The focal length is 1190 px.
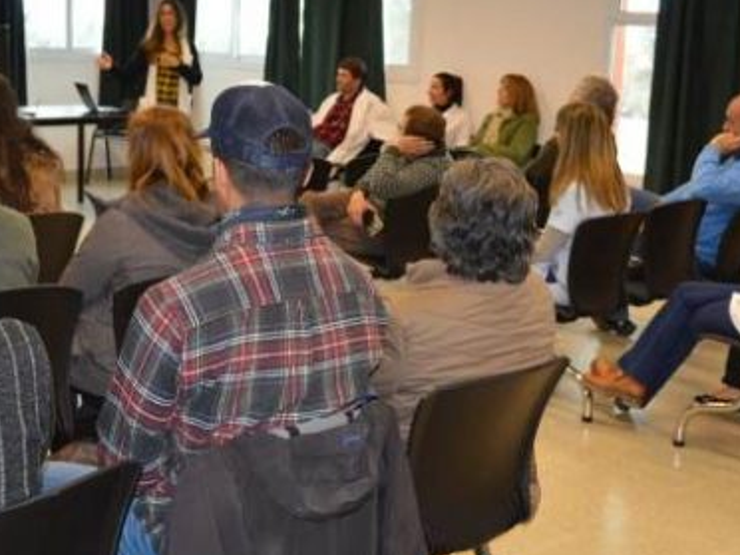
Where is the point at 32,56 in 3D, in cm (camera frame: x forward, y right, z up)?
(992, -287, 188)

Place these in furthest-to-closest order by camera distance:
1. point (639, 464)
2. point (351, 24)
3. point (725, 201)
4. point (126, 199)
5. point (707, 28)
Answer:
1. point (351, 24)
2. point (707, 28)
3. point (725, 201)
4. point (639, 464)
5. point (126, 199)

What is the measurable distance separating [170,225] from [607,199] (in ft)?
7.10

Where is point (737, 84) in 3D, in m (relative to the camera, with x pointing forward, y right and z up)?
(6.80, 2.05, 1.08)

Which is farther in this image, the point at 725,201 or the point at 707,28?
the point at 707,28

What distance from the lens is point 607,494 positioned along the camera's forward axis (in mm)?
3782

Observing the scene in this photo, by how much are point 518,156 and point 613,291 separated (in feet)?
9.54

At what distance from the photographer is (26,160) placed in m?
3.63

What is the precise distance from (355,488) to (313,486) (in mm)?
67

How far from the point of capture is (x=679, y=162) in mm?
7059

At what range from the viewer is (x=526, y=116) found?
742 cm

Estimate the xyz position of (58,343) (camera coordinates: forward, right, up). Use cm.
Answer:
(266, -70, -15)

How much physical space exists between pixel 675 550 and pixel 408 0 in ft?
19.6

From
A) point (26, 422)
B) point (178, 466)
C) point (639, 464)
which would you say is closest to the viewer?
point (26, 422)

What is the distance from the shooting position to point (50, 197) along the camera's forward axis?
146 inches

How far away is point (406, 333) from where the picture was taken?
2.42m

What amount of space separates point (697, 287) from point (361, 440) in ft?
9.13

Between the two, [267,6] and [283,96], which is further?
[267,6]

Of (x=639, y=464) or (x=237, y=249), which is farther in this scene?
(x=639, y=464)

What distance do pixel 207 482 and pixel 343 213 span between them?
13.2 ft

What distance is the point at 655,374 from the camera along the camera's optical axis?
4271 mm

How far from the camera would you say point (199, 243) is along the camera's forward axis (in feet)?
9.60

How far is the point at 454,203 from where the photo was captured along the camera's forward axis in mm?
2548
